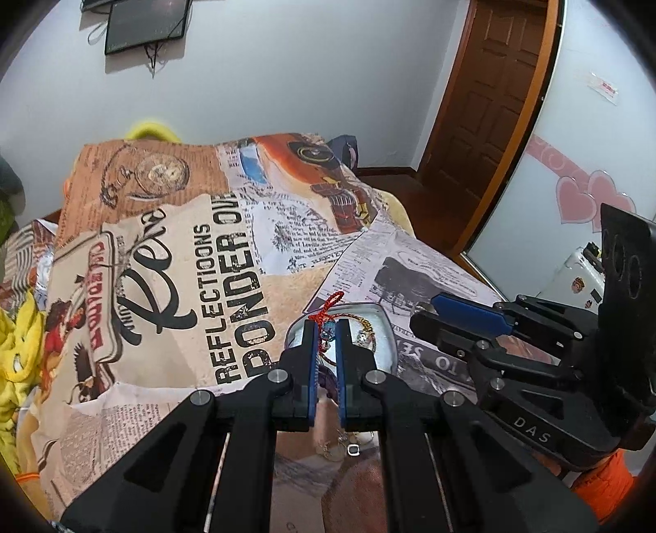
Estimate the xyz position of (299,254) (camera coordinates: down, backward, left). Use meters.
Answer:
(-0.014, -0.334, 0.039)

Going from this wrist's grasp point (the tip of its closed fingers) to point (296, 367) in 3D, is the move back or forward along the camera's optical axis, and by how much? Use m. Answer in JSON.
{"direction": "back", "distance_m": 0.044}

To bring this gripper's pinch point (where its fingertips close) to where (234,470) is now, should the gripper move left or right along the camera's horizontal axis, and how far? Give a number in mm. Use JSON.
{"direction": "left", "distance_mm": 22}

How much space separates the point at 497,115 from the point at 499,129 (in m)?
0.109

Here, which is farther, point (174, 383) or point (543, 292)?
point (543, 292)

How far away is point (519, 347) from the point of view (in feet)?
0.838

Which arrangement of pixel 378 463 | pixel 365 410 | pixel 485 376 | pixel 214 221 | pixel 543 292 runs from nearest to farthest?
pixel 365 410 < pixel 485 376 < pixel 378 463 < pixel 214 221 < pixel 543 292

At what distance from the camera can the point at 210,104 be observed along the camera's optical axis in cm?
100.0

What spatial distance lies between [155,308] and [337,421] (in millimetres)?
211

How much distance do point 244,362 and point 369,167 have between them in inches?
77.03

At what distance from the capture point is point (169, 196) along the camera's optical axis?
395 mm

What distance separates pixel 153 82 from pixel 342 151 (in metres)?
1.138

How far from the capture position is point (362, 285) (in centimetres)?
30.1

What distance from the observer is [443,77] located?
4.845ft

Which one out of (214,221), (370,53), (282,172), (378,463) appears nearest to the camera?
(378,463)

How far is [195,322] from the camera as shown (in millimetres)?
227

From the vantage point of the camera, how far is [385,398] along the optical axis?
0.068m

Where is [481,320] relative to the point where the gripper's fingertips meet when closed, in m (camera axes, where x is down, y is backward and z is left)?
(0.001, -0.006, -0.098)

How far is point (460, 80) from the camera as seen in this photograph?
138.1 centimetres

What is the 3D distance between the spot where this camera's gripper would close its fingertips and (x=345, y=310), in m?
0.116

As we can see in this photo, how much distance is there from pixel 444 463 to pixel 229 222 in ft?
1.130

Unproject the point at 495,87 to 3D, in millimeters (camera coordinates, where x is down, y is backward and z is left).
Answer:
(-1262, -1162, -1194)

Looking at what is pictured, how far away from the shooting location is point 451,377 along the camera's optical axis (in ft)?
0.705

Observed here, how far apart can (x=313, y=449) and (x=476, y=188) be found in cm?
196.6

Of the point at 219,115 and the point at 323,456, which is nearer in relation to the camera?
the point at 323,456

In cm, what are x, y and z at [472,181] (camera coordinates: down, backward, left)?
(-62.9, -161.9, -109.4)
